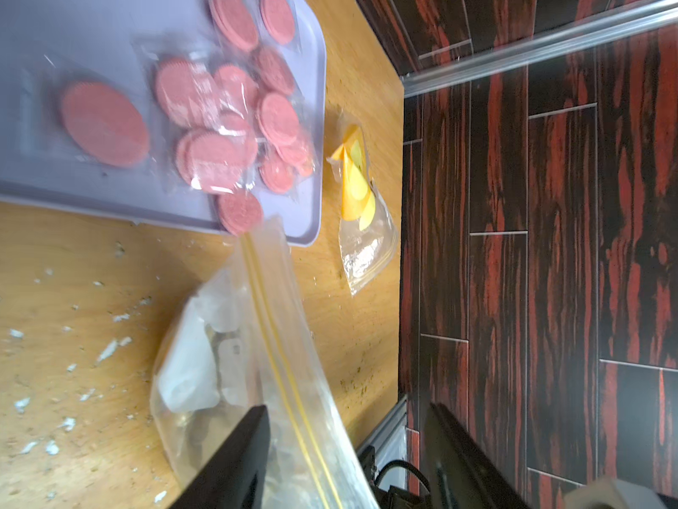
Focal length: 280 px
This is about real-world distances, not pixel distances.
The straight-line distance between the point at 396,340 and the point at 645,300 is forty-five centimetres.
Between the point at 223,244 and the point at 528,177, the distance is sixty-one centimetres.
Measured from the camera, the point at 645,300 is fifty centimetres away.
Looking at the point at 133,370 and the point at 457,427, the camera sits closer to the point at 457,427.
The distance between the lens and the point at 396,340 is sixty-five centimetres.
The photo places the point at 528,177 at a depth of fifty-nine centimetres.
